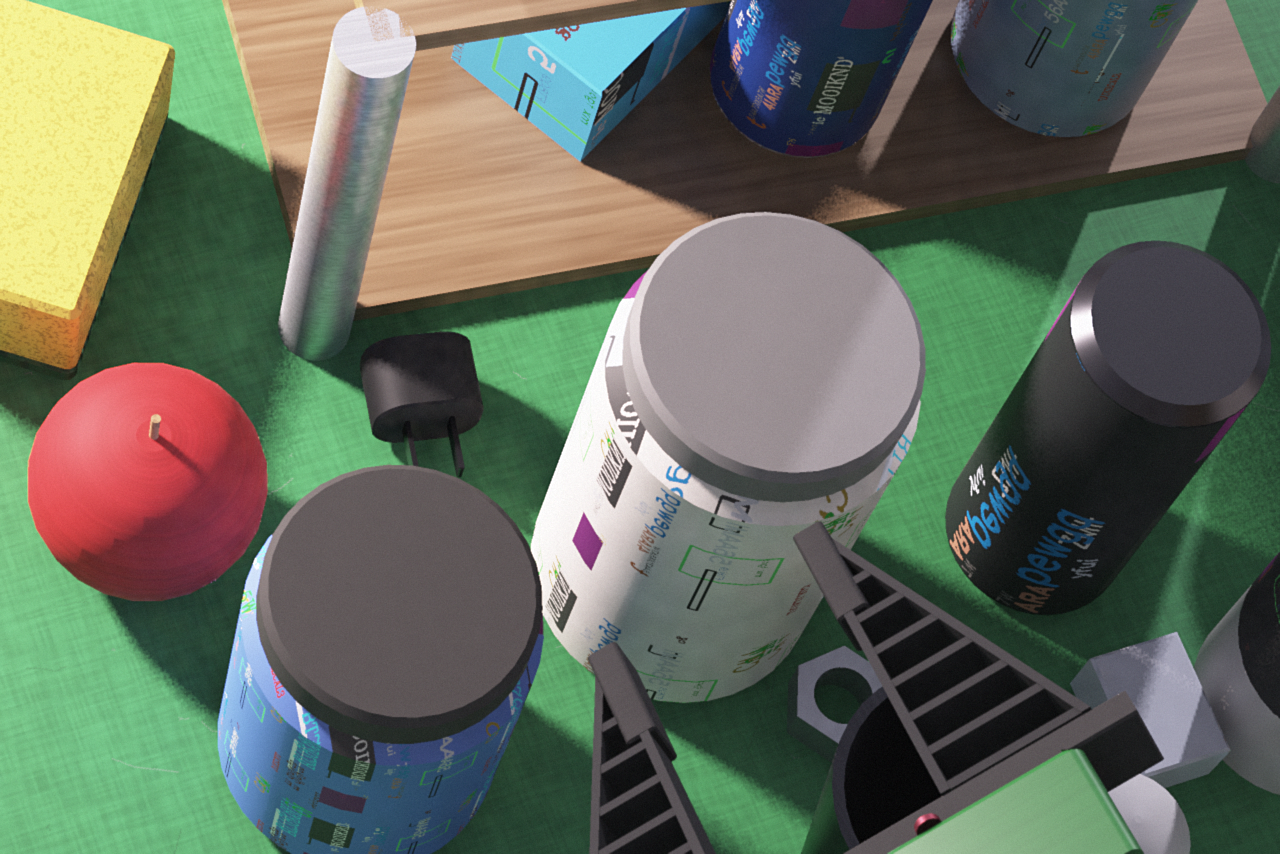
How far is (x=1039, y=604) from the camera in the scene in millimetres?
990

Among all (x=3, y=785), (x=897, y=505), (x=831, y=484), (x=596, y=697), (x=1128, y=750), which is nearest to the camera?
(x=1128, y=750)

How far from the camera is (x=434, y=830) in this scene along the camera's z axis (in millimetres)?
912

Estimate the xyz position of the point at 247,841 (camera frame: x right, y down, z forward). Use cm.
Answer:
(-10.4, 11.0, 93.2)

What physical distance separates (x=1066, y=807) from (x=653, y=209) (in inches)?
17.24

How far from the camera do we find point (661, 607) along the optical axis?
91.0 centimetres

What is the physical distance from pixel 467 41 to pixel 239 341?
156 millimetres

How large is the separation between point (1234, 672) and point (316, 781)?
0.859ft

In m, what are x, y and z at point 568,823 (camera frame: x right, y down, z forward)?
(-0.019, 0.107, 0.950)

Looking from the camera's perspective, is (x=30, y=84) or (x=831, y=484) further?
(x=30, y=84)

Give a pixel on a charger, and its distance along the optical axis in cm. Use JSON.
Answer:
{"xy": [422, 390], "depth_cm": 97.0}

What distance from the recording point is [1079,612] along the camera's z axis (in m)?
1.004

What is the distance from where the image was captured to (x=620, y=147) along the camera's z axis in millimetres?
1034

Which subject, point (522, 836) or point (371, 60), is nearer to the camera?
point (371, 60)

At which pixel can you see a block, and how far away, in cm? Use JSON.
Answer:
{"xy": [1160, 704], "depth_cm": 97.3}

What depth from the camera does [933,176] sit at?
3.442 ft

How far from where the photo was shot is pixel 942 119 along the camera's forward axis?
1.058m

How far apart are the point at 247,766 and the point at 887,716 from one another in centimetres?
16.4

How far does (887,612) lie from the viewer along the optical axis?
2.197 feet
